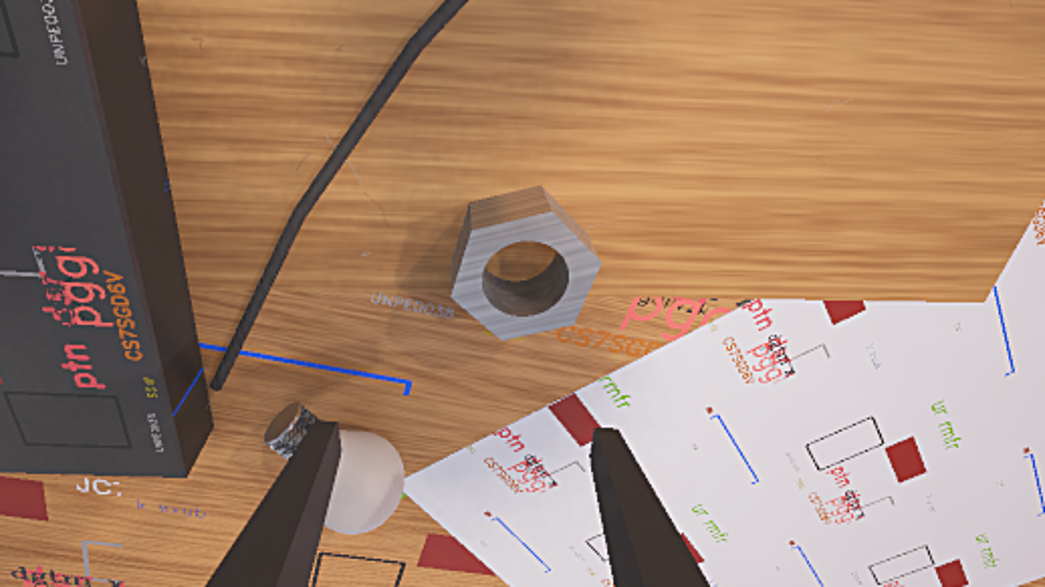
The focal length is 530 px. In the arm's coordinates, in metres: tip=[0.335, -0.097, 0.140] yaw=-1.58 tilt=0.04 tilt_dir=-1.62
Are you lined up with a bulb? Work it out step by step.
Bulb: at (358, 475)
Spot straight below the gripper: (462, 289)
Error right in the picture ≈ -0.029 m
Error up in the picture ≈ -0.048 m
Picture right, in the arm's axes = (cos(yaw), sin(yaw)) = (cos(-1.58), sin(-1.58)) = (-0.009, -1.000)
Picture up, in the arm's axes = (-sin(yaw), cos(yaw)) = (1.000, -0.009)
Move = error right * picture right + error up * picture up = -0.029 * (-0.009, -1.000) + (-0.048) * (1.000, -0.009) = (-0.048, 0.029) m
New position = tip + move = (0.335, -0.097) + (-0.048, 0.029) = (0.287, -0.068) m
Distance to move = sqrt((-0.048)^2 + 0.029^2) = 0.056 m
Lined up (within 0.02 m)? 0.056 >= 0.02, so no
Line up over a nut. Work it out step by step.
Nut: at (535, 293)
Spot straight below the gripper: (462, 289)
Error right in the picture ≈ 0.020 m
Error up in the picture ≈ 0.003 m
Picture right, in the arm's axes = (cos(yaw), sin(yaw)) = (cos(-1.58), sin(-1.58)) = (-0.009, -1.000)
Picture up, in the arm's axes = (-sin(yaw), cos(yaw)) = (1.000, -0.009)
Move = error right * picture right + error up * picture up = 0.020 * (-0.009, -1.000) + 0.003 * (1.000, -0.009) = (0.003, -0.020) m
New position = tip + move = (0.335, -0.097) + (0.003, -0.020) = (0.338, -0.117) m
Distance to move = sqrt(0.003^2 + (-0.020)^2) = 0.02022 m
Lined up before moving (within 0.02 m)? 0.02022 >= 0.02, so no
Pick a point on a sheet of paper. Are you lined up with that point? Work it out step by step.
Sheet of paper: at (840, 448)
Spot straight below the gripper: (462, 289)
Error right in the picture ≈ 0.133 m
Error up in the picture ≈ -0.065 m
Picture right, in the arm's axes = (cos(yaw), sin(yaw)) = (cos(-1.58), sin(-1.58)) = (-0.009, -1.000)
Picture up, in the arm's axes = (-sin(yaw), cos(yaw)) = (1.000, -0.009)
Move = error right * picture right + error up * picture up = 0.133 * (-0.009, -1.000) + (-0.065) * (1.000, -0.009) = (-0.066, -0.132) m
New position = tip + move = (0.335, -0.097) + (-0.066, -0.132) = (0.269, -0.229) m
Distance to move = sqrt((-0.066)^2 + (-0.132)^2) = 0.148 m
Lined up (within 0.02 m)? 0.148 >= 0.02, so no
